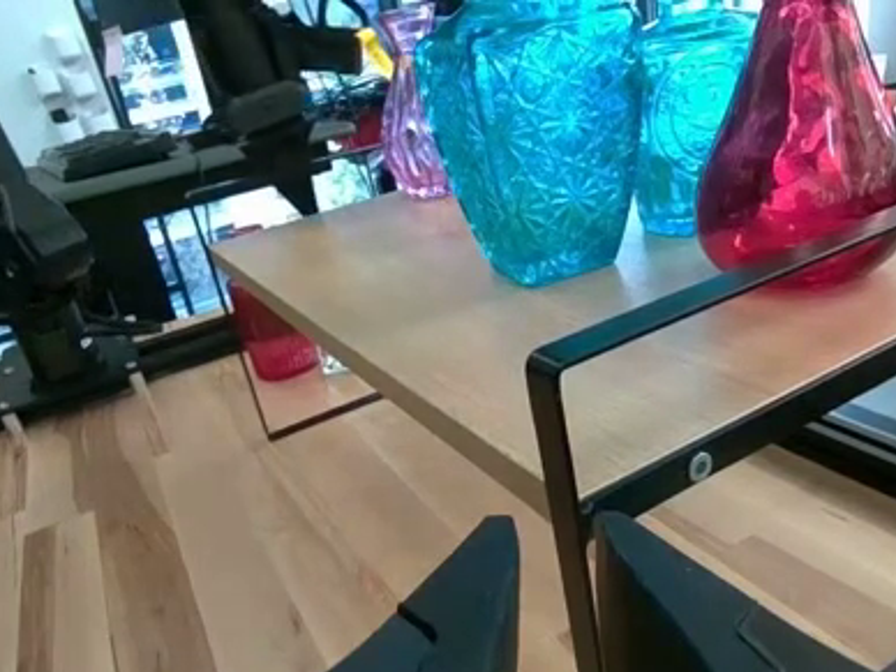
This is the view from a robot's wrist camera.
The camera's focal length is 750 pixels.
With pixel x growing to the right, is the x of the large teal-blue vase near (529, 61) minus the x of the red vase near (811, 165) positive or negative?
negative
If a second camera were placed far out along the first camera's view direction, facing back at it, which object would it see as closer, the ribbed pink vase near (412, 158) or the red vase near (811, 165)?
the ribbed pink vase
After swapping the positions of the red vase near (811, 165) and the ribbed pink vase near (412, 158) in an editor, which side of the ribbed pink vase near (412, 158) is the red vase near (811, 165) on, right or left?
left
